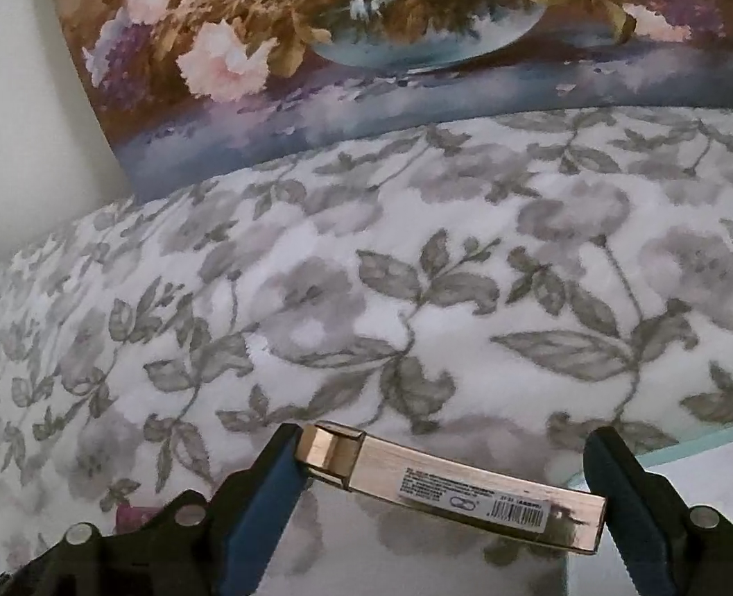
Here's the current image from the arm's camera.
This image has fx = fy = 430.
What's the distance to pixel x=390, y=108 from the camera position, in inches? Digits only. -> 12.1
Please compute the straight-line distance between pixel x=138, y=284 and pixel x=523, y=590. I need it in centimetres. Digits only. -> 31.9
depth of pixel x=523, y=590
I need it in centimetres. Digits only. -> 12.0
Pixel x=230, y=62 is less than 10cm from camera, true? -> No.
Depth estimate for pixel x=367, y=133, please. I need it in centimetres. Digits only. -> 32.3
